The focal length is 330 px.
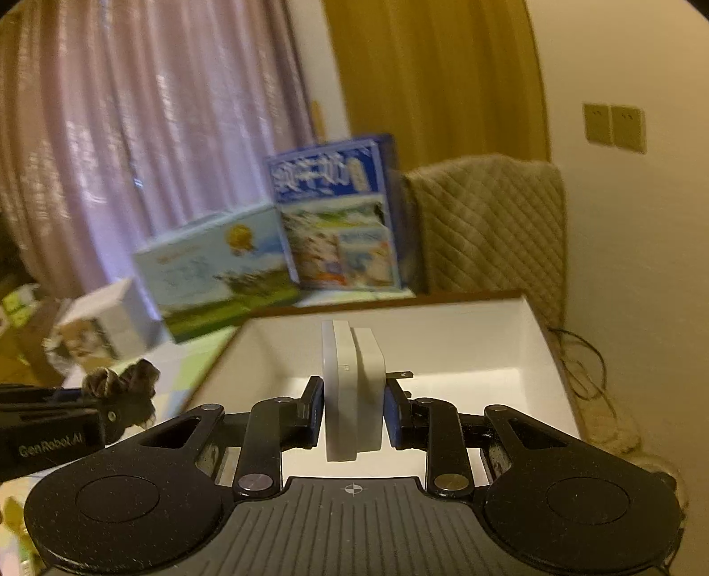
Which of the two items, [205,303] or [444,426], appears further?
[205,303]

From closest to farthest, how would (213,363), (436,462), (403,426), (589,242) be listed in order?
(436,462)
(403,426)
(213,363)
(589,242)

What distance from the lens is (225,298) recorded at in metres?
0.600

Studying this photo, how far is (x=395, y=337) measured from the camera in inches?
15.69

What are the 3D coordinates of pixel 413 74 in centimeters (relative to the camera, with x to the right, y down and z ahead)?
(12.2, -44.8, 59.1)

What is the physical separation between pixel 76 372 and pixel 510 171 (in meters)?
1.113

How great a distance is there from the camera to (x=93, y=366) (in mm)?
549

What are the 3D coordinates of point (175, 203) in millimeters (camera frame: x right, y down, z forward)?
(-834, -403, 1380)

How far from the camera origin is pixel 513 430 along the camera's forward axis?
73 millimetres

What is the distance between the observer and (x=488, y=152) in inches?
27.28

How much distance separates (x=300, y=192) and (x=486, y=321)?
398mm

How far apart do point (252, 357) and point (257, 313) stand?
0.192ft

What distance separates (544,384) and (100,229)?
6.021ft

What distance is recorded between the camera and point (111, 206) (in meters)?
1.288

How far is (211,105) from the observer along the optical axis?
123.3 cm

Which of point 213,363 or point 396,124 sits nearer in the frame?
point 213,363

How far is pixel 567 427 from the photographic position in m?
0.205

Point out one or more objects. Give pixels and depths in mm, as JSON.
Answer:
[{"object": "white plug", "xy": [352, 390], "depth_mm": 120}]
